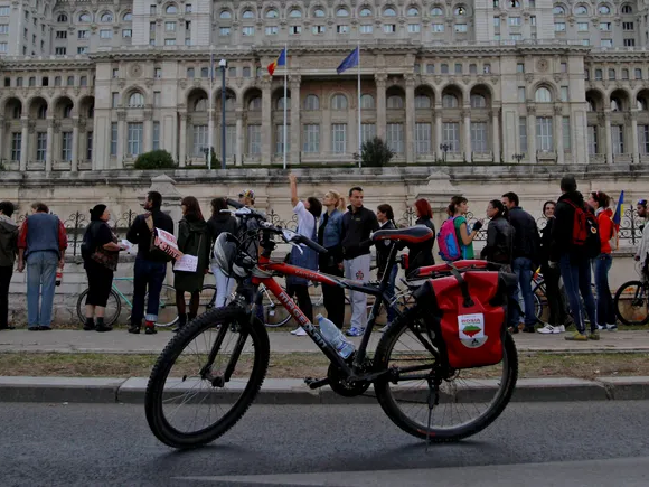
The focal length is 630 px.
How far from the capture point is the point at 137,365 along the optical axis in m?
5.77

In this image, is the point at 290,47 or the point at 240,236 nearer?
the point at 240,236

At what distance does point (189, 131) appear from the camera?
218 ft

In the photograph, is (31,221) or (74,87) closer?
(31,221)

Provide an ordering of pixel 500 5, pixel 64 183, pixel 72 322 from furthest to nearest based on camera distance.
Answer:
pixel 500 5 → pixel 64 183 → pixel 72 322

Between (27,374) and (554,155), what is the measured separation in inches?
2548

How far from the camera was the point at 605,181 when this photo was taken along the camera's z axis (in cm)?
1868

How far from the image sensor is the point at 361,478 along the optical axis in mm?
2973

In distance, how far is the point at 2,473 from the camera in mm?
3161

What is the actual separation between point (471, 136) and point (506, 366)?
6506 centimetres

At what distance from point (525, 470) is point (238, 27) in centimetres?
8257

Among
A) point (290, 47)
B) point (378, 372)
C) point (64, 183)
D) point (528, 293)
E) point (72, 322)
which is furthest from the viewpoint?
point (290, 47)

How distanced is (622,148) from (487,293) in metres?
75.0

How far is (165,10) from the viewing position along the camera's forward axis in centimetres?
7690

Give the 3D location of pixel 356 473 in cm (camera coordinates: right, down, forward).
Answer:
(16, 112, 307)

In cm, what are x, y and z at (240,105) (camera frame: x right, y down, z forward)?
(-861, -1415, 6531)

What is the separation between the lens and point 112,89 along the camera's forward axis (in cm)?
6646

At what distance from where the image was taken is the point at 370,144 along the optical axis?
50.3 metres

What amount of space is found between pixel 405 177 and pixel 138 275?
1146 cm

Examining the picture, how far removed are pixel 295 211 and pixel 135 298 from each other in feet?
8.55

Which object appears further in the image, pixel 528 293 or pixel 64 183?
pixel 64 183

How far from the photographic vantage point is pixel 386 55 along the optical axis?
6258 centimetres

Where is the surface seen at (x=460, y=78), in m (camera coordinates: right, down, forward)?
(14.07, -16.96, 64.39)
